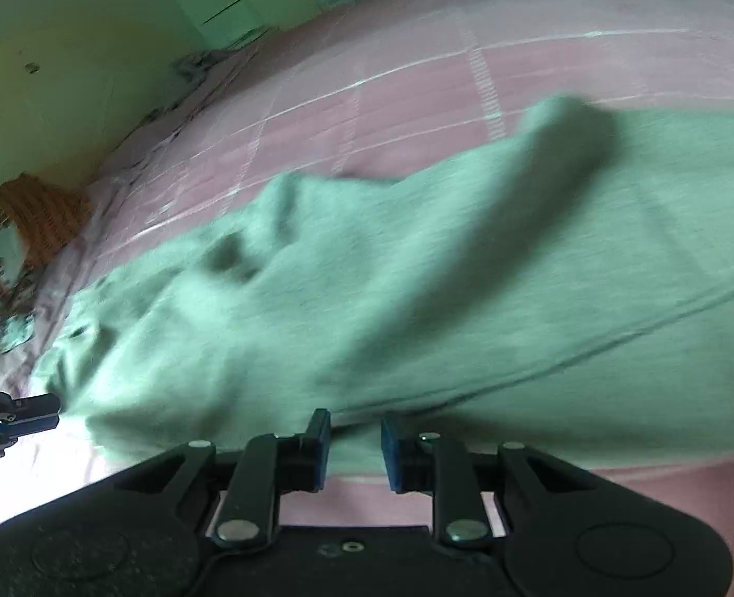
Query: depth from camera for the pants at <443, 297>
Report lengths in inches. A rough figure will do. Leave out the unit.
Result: 7
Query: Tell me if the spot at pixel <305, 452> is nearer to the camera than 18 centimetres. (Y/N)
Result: Y
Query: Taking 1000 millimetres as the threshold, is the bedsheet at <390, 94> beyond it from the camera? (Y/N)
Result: N
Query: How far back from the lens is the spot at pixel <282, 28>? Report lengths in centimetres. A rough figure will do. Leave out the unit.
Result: 152
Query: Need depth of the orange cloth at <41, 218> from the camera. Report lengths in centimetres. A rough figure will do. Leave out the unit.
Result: 62
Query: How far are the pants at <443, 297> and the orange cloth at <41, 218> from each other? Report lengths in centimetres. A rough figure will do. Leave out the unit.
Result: 91
